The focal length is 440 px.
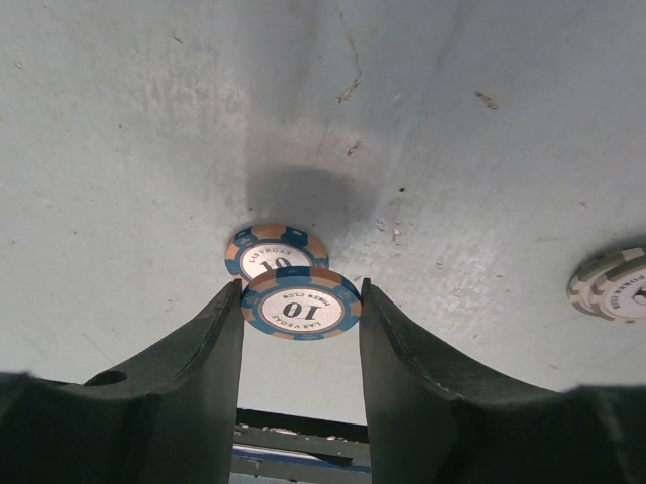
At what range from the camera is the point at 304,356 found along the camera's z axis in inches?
8.99

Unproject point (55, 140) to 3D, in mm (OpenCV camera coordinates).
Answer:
(-83, -31, 131)

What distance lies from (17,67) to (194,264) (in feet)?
0.290

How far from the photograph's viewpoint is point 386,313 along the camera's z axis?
0.111m

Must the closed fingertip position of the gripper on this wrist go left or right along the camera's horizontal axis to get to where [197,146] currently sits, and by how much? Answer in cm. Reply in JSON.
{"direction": "left", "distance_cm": 3.1}

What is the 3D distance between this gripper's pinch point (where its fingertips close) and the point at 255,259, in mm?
26

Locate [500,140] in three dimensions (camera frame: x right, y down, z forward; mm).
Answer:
(50, -29, 124)

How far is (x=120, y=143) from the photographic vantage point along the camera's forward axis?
0.131 meters

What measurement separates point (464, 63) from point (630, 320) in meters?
0.128

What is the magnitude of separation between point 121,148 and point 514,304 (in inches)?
6.29

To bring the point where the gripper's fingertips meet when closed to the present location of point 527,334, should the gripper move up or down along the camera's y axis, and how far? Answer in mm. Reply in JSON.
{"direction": "down", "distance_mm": 25}

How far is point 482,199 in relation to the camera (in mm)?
141

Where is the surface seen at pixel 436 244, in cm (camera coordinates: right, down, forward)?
(4.1, 0.1, 15.8)

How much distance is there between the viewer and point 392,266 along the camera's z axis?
0.553ft

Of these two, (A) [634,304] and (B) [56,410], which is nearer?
(B) [56,410]

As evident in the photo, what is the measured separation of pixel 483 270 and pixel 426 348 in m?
0.088

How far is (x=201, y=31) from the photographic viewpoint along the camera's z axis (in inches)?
4.11

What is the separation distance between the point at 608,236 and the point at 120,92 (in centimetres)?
16.1

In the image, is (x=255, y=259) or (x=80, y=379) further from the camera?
(x=80, y=379)

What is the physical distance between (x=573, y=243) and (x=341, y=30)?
4.31 inches

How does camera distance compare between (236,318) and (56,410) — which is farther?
(236,318)

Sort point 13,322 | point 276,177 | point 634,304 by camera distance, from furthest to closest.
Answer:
1. point 13,322
2. point 634,304
3. point 276,177

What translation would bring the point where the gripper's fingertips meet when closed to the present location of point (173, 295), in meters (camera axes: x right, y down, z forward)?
(-0.060, 0.007, 0.043)

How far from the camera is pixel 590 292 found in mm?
162

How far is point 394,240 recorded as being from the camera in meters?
0.157

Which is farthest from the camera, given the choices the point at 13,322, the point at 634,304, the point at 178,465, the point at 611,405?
the point at 13,322

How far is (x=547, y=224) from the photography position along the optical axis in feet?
0.485
